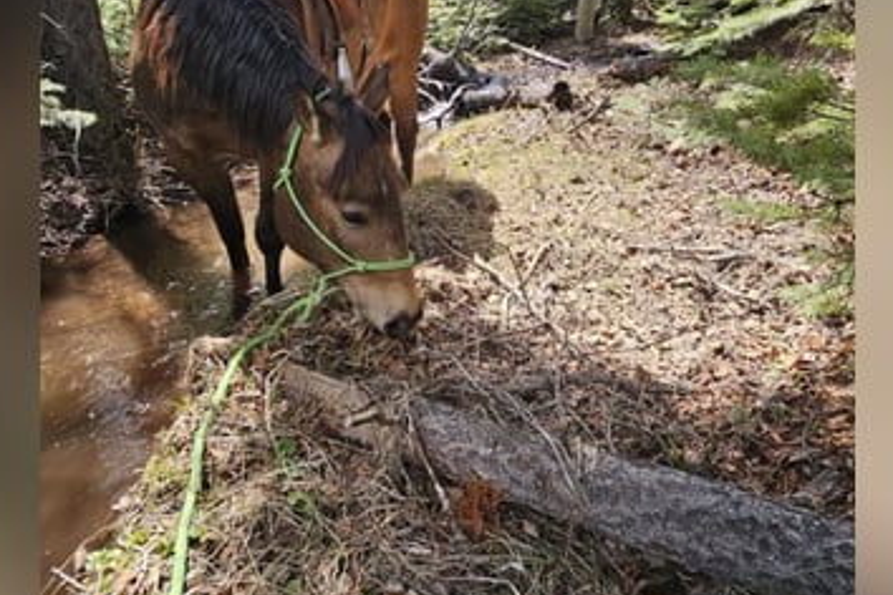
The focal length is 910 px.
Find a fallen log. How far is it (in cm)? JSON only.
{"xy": [619, 500], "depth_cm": 158.2}
